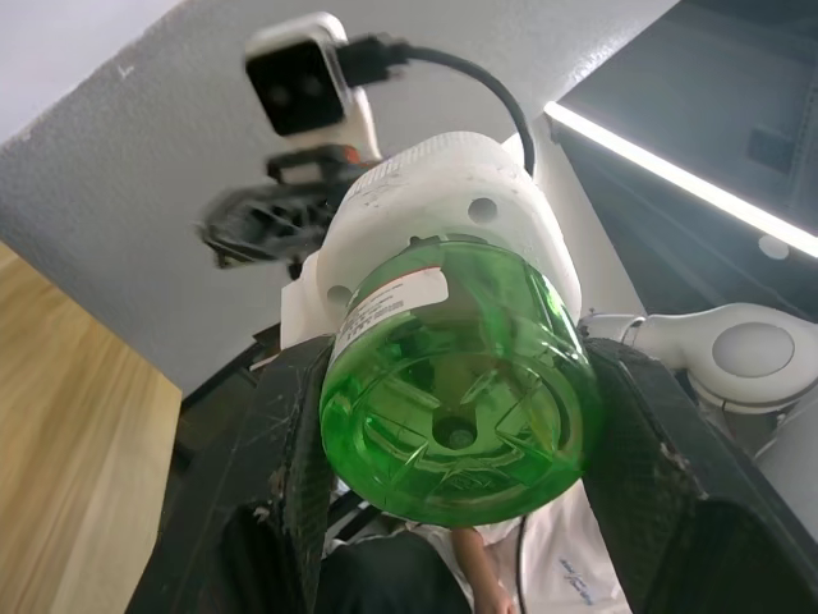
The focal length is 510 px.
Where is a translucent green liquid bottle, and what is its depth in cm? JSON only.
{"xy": [462, 408], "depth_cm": 7.6}
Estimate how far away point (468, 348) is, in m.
0.071
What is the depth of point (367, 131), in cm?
24.7
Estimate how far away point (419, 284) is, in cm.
8.0
